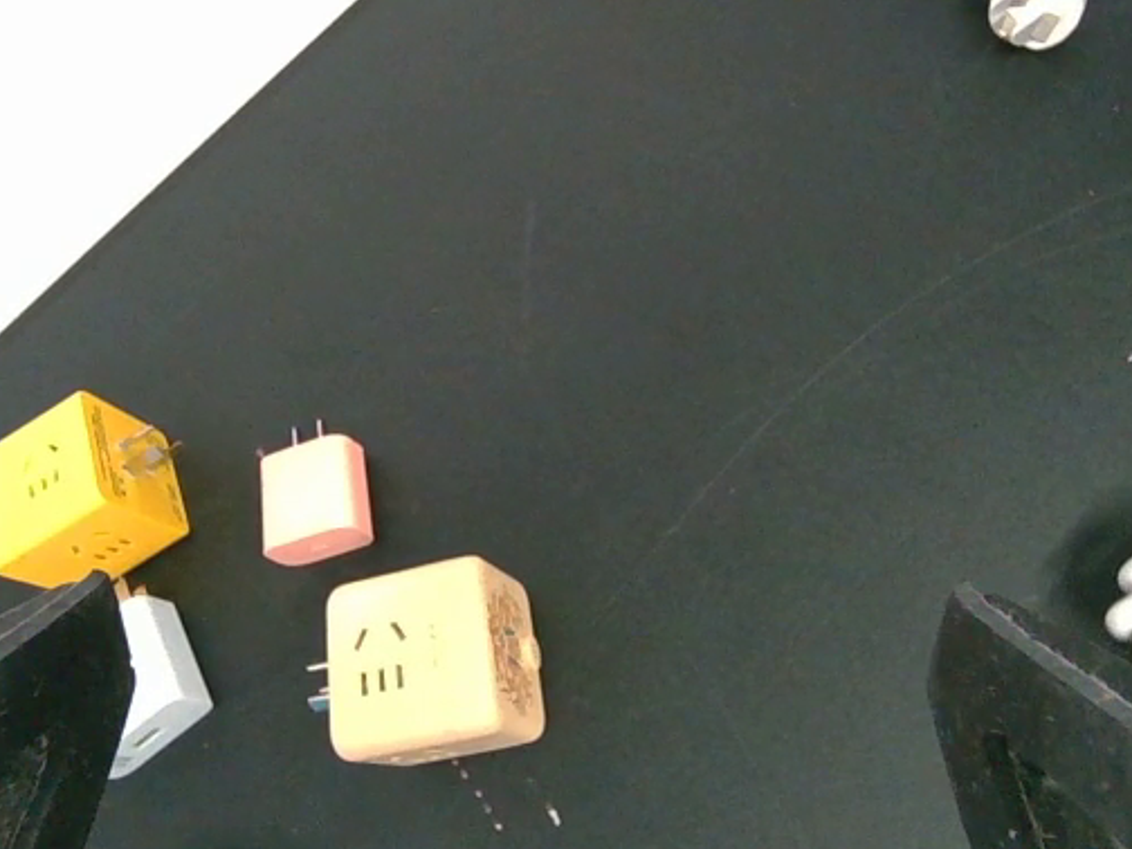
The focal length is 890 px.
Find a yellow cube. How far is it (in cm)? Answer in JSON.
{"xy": [75, 488], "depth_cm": 35.8}
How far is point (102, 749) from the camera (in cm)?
9.0
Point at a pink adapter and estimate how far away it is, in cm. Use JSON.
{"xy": [317, 497], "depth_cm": 35.8}
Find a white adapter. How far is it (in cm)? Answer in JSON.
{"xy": [160, 677], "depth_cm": 34.5}
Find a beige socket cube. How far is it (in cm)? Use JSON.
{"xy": [425, 659], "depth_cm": 28.1}
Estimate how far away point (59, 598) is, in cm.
8.6
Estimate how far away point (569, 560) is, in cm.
34.0
